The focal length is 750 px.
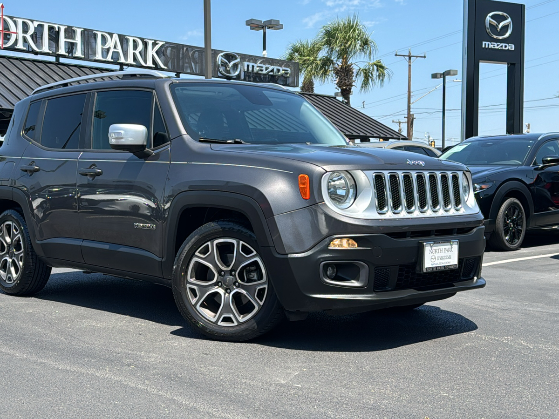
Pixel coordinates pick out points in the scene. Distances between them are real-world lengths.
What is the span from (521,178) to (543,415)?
7370 mm

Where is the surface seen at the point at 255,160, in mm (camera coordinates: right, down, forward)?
(-150, -309, 4736)

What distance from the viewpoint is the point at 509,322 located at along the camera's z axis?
5671mm

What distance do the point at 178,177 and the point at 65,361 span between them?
1.46m

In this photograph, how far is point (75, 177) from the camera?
19.4 ft

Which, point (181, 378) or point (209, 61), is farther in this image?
point (209, 61)

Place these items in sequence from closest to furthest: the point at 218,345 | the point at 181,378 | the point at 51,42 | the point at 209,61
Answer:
the point at 181,378, the point at 218,345, the point at 209,61, the point at 51,42

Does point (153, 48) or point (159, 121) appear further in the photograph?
point (153, 48)

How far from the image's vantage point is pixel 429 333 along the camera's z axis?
530 centimetres

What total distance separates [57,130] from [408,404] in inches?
162

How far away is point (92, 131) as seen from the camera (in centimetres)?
605

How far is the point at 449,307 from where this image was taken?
6223 millimetres

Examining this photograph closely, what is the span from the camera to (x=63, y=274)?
26.9 ft

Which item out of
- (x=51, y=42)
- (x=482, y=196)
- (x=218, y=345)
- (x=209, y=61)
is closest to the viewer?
(x=218, y=345)

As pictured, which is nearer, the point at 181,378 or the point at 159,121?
the point at 181,378

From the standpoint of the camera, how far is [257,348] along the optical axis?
4.76 m

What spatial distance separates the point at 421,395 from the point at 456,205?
1.74m

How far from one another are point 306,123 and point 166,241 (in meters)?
1.61

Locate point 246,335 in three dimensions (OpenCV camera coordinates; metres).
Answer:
(-0.21, 0.81, 4.80)

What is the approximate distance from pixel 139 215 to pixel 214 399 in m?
2.01

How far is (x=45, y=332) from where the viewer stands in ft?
17.0

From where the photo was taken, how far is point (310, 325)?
216 inches

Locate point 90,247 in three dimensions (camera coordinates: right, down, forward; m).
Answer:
(-1.48, 0.30, 5.77)
